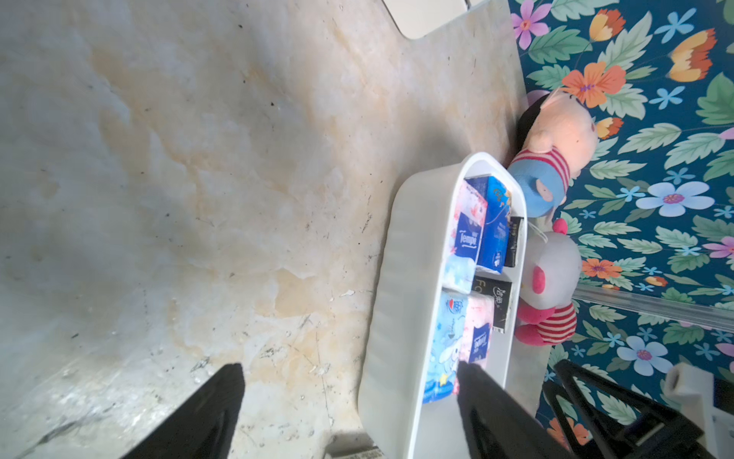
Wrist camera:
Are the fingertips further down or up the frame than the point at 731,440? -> In the frame, the fingertips appear further up.
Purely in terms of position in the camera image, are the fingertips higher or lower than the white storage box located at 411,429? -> In the camera image, the fingertips appear higher than the white storage box located at 411,429.
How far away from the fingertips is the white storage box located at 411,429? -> Measured from the fingertips, the white storage box located at 411,429 is 9.7 cm away.
